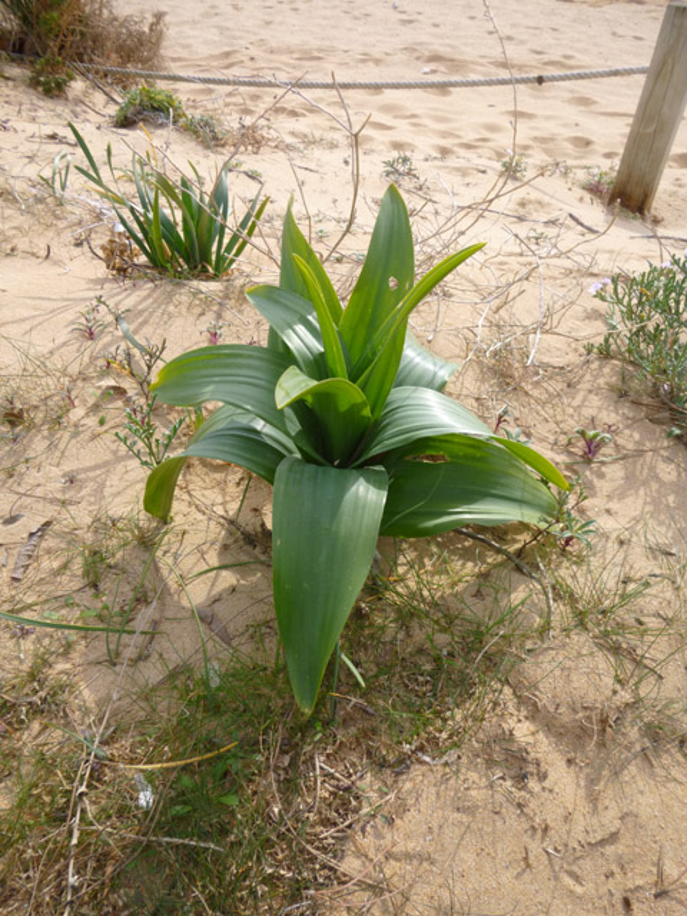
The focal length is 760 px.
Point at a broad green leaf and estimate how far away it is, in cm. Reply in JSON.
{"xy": [321, 561], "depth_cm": 77.6}
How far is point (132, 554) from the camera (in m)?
0.975
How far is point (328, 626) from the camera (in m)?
0.757
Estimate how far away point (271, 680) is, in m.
0.853
